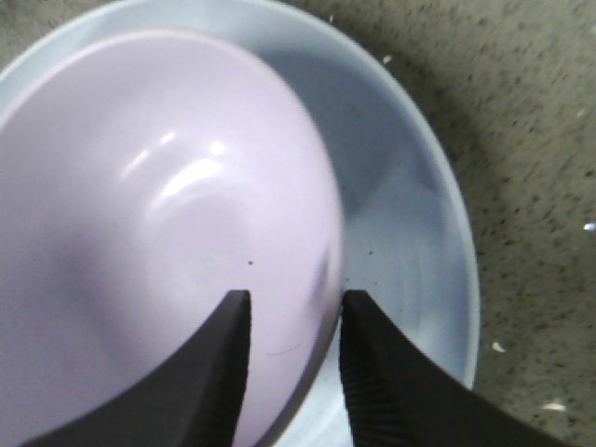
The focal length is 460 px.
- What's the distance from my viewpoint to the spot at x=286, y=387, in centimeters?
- About 13.6 cm.
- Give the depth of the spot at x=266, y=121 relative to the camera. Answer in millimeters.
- Looks like 151 mm.
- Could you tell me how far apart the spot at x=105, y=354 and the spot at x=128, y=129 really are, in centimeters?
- Best guess: 8.3 cm.
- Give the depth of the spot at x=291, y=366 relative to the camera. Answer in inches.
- About 5.5 in from the camera.
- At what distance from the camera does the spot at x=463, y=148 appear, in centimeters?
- About 17.2 cm from the camera.
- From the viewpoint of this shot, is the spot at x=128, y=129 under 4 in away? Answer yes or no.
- no
